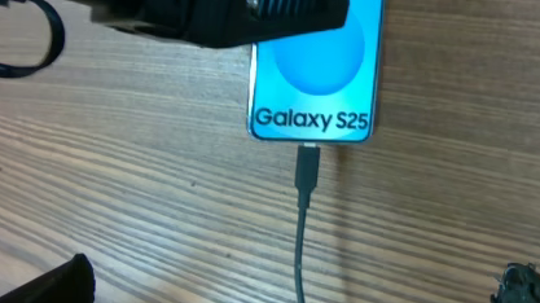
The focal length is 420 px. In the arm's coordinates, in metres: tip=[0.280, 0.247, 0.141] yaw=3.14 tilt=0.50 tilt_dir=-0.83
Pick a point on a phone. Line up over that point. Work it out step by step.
Phone: at (314, 86)
Where the gripper would land: (390, 173)
Offset right in the picture ~ -0.042 m
Offset up in the picture ~ 0.049 m
Picture right, in the arm's axes = (cos(yaw), sin(yaw)) = (cos(3.14), sin(3.14)) = (-1.000, 0.002)
Picture up, in the arm's axes = (-sin(yaw), cos(yaw)) = (-0.002, -1.000)
Move = offset right * picture right + offset up * picture up = -0.042 * (-1.000, 0.002) + 0.049 * (-0.002, -1.000) = (0.042, -0.049) m
New position = tip + move = (0.280, 0.247) + (0.042, -0.049) = (0.322, 0.198) m
Distance to move = sqrt(0.042**2 + (-0.049)**2) = 0.065 m
Lined up already (within 0.02 m)? 0.065 >= 0.02, so no
